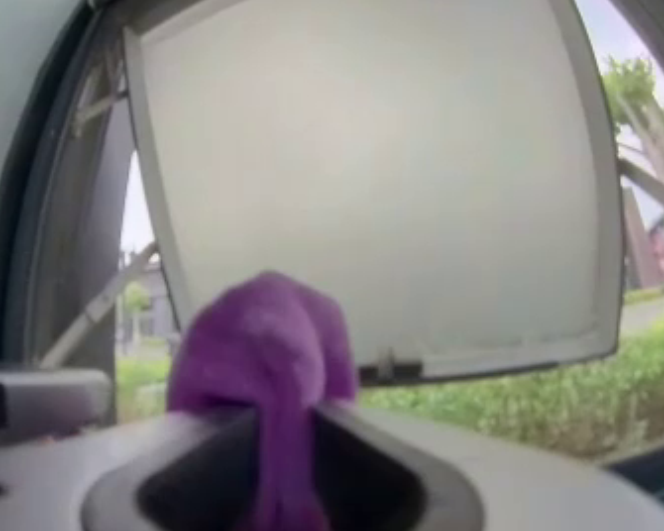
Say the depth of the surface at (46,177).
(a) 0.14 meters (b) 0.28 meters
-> b
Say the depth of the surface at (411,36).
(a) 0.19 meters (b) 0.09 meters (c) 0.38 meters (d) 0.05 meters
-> c
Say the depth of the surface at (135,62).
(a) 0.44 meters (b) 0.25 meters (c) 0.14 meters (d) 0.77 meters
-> a
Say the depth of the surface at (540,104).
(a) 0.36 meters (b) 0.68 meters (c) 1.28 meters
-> a
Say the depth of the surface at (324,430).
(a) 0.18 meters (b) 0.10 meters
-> b
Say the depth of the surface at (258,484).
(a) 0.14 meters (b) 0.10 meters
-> b
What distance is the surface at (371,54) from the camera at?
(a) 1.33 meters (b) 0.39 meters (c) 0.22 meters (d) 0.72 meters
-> b
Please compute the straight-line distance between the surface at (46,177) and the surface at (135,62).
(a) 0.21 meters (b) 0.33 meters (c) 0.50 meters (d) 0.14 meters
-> b
